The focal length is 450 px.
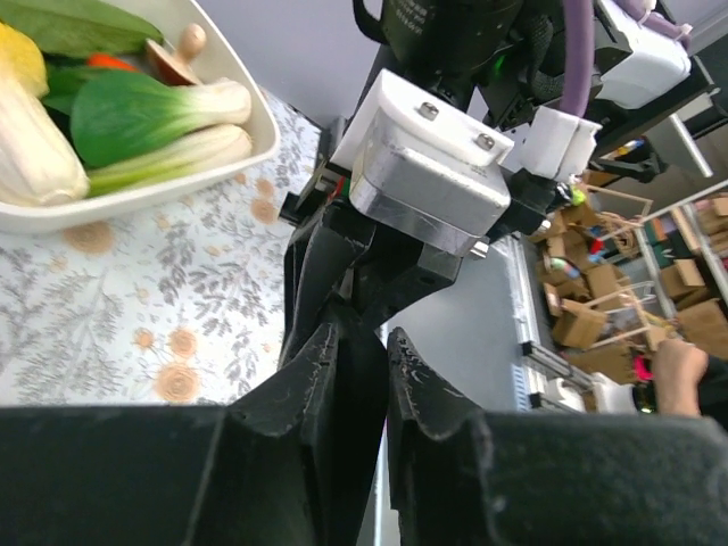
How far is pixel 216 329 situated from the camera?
1.585 ft

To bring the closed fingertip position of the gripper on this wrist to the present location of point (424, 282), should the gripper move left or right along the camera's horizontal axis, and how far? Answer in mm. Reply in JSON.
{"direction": "right", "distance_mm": 27}

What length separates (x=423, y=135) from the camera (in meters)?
0.119

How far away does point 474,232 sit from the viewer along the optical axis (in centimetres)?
12.9

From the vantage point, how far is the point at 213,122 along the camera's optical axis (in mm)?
525

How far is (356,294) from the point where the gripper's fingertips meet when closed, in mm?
72

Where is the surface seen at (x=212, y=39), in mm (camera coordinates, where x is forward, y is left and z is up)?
(562, 196, 304)

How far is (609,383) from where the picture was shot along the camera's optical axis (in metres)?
1.018

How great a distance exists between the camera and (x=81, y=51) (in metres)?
0.474

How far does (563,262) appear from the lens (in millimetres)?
3153

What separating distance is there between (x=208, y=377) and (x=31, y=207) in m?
0.218

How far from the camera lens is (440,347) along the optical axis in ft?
2.409

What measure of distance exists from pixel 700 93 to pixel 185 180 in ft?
1.554

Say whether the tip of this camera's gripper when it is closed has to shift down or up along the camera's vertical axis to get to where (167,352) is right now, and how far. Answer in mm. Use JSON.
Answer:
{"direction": "down", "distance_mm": 55}

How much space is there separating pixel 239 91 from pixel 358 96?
0.300m

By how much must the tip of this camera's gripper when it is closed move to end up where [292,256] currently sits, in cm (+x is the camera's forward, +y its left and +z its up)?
(10.7, 4.0, 3.1)

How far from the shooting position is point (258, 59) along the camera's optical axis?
0.735m

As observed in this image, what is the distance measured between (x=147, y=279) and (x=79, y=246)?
6.8 cm

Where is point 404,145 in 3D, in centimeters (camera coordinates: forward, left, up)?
(11.5, -1.0, 3.4)

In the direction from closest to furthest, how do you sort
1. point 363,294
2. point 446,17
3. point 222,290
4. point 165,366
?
point 446,17 < point 363,294 < point 165,366 < point 222,290

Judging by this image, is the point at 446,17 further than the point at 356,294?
No

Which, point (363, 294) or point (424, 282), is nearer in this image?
point (424, 282)

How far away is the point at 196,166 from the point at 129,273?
0.146 meters

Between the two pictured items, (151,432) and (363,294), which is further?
(363,294)

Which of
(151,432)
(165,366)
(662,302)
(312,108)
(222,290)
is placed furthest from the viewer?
(662,302)

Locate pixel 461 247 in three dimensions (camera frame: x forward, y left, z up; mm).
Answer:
(134, -29, 9)

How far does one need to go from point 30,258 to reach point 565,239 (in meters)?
3.565
